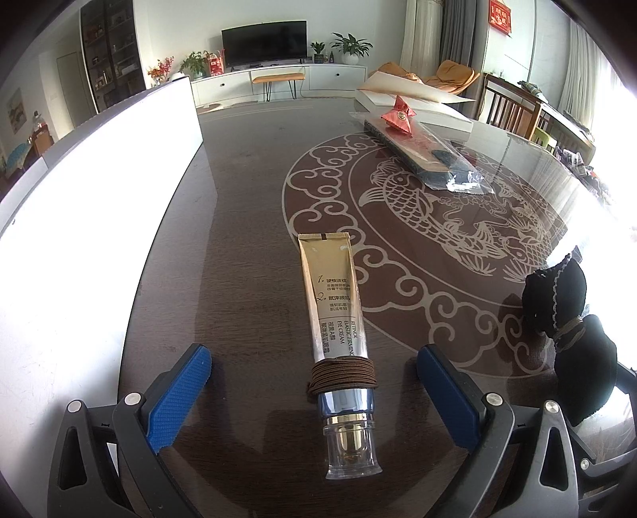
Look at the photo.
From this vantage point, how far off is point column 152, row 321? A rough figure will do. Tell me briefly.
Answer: Roughly 128 mm.
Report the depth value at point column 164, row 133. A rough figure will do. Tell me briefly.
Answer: Looks like 170 mm.
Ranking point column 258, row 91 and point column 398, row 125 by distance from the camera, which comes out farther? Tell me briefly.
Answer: It would be point column 258, row 91.
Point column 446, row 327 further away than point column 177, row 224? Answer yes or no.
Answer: No.
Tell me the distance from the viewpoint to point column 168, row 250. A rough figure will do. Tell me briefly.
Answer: Depth: 162 mm.
